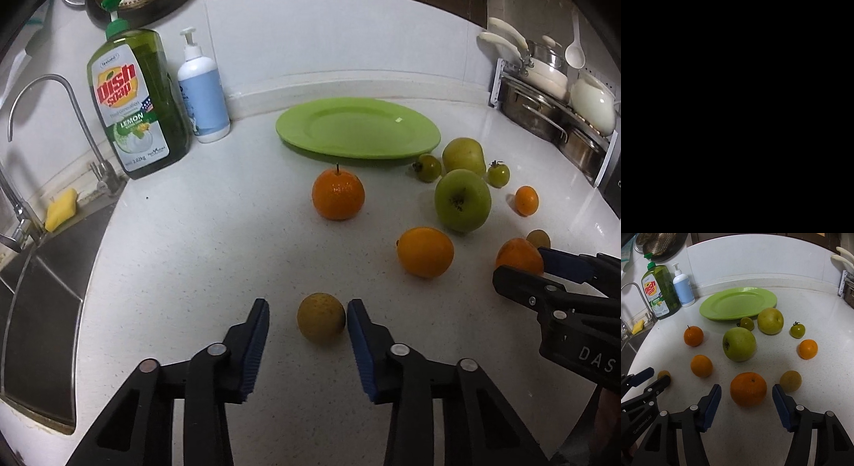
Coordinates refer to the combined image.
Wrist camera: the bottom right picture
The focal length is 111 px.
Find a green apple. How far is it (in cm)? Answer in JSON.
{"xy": [739, 346], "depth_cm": 14.4}
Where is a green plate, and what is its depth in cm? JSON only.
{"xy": [738, 303], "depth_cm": 29.2}
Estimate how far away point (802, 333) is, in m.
0.180
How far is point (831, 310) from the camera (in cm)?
26.8
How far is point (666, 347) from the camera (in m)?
0.218
